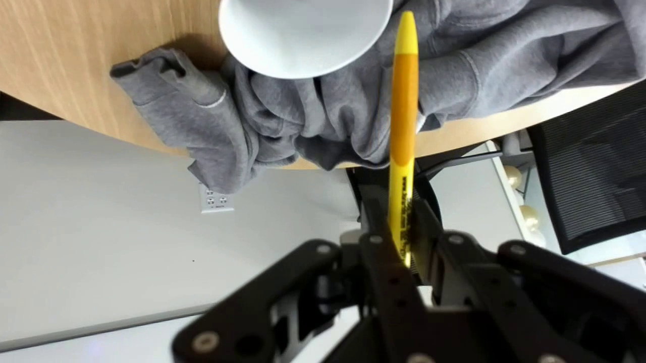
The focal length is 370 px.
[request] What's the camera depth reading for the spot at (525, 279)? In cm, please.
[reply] ~11 cm
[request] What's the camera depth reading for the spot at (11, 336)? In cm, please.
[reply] ~103 cm
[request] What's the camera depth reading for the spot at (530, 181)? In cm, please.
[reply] ~373 cm
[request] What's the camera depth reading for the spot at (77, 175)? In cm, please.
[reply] ~125 cm
